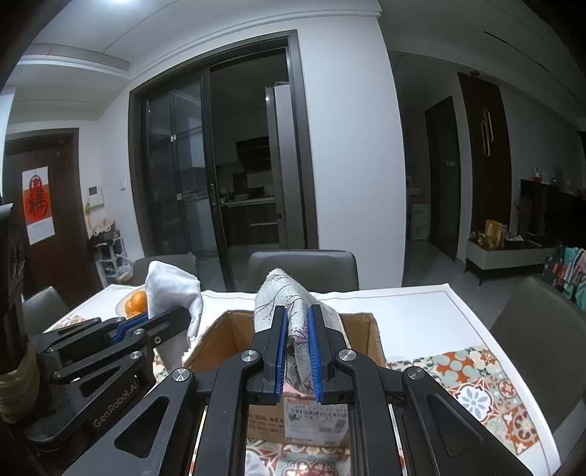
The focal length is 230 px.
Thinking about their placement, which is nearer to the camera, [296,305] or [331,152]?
[296,305]

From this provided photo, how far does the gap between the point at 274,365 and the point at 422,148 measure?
147.47 inches

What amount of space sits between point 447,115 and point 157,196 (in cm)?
329.7

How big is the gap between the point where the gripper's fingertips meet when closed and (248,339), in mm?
258

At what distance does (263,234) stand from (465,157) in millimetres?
2984

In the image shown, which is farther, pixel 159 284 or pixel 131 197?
pixel 131 197

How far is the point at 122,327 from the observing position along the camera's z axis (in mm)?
111

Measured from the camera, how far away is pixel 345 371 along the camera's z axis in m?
0.07

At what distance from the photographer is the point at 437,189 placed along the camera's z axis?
2.72 metres

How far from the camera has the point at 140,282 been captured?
787 millimetres

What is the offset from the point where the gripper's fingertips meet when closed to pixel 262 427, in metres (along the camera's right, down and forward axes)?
(-0.044, 0.184, 0.090)

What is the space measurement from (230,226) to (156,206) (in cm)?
182.8

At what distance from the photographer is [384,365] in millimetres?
203

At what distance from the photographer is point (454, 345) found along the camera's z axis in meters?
0.36

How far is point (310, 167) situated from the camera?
4.299 ft

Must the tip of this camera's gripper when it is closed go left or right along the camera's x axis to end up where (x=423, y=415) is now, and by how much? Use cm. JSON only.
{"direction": "right", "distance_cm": 3.5}

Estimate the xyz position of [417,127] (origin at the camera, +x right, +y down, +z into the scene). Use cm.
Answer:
(186.1, -191.4, 272.6)

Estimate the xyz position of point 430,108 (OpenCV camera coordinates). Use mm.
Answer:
(1905, -2036, 2303)

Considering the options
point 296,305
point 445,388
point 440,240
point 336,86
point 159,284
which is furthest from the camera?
point 440,240

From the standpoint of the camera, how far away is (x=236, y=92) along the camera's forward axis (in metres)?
2.56

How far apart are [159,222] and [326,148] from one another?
150.8 centimetres

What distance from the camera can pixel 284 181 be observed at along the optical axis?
5.059ft

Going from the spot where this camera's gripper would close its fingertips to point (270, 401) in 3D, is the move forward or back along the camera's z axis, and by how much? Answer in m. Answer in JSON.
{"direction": "back", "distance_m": 0.066}

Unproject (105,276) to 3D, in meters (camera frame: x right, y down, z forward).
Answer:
(-1.875, 0.238, 1.626)

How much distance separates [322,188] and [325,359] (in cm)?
133.9

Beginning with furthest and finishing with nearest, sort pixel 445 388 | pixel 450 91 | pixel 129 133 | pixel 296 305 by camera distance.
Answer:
1. pixel 450 91
2. pixel 129 133
3. pixel 445 388
4. pixel 296 305

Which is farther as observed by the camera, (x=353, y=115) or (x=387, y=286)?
(x=387, y=286)
